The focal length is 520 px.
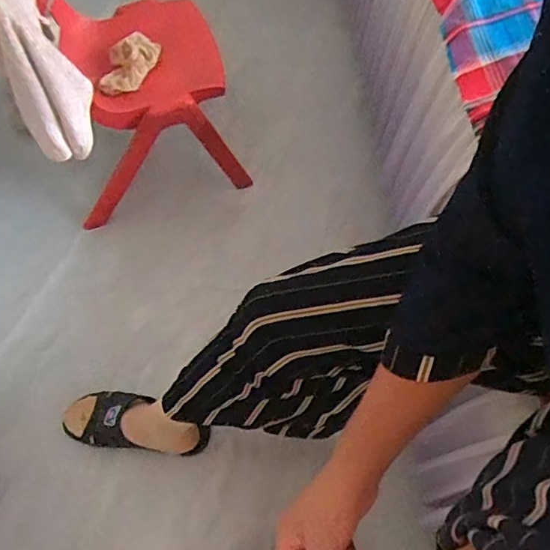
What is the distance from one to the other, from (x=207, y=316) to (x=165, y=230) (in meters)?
0.208

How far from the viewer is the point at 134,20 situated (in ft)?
3.178

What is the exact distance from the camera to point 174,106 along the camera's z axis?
93.6 cm

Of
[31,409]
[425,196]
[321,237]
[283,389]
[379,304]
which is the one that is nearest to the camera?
[379,304]

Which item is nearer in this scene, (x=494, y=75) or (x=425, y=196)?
(x=494, y=75)

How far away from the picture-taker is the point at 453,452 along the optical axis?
0.640m

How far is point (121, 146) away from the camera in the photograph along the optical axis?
96.7 cm

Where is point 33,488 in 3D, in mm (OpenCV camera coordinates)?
(-399, 352, 825)

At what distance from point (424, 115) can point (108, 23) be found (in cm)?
60.5

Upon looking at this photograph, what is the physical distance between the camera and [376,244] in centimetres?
55.1

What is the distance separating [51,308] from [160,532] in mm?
458

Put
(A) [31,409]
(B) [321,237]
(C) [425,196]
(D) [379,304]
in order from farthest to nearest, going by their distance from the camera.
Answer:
(B) [321,237], (A) [31,409], (C) [425,196], (D) [379,304]

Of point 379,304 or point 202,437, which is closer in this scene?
point 379,304

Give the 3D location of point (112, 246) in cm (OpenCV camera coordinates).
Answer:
(-33.7, -5.7, 105.6)

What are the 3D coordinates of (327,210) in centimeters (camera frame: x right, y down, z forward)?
(11.8, -14.5, 118.4)

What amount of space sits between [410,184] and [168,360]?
0.534 metres

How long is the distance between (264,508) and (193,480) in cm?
12.8

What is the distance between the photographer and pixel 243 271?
1.083m

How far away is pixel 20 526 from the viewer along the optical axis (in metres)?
0.809

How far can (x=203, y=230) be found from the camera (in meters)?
1.098

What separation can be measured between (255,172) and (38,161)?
1.496 ft

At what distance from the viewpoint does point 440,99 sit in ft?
2.523

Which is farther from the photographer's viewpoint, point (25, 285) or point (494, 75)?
point (25, 285)
